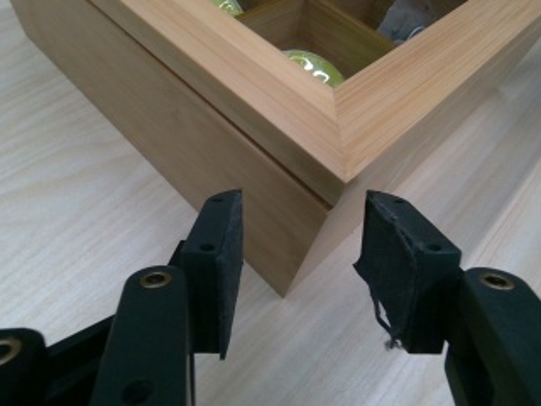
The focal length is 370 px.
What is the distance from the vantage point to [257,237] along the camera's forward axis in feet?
0.465

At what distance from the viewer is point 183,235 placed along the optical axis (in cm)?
17.0

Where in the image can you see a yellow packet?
[313, 65]

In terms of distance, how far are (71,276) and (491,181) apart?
22.6cm

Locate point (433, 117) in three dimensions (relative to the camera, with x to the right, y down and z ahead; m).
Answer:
(0.054, -0.028, 0.120)

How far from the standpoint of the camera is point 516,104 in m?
0.258

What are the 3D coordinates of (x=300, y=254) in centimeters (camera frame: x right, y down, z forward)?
(1.0, 1.7, 12.4)

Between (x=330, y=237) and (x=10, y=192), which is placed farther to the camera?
(x=10, y=192)

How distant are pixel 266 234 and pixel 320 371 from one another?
2.40 inches

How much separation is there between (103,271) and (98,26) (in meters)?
0.099

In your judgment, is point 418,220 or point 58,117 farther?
point 58,117

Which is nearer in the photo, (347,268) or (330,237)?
(330,237)

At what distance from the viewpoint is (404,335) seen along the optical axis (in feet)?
0.263

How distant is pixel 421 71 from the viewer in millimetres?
115

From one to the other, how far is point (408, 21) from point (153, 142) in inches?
5.63

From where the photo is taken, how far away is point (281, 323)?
0.506ft

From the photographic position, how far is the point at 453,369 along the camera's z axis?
0.072 m

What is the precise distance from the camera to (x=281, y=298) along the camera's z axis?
160 mm
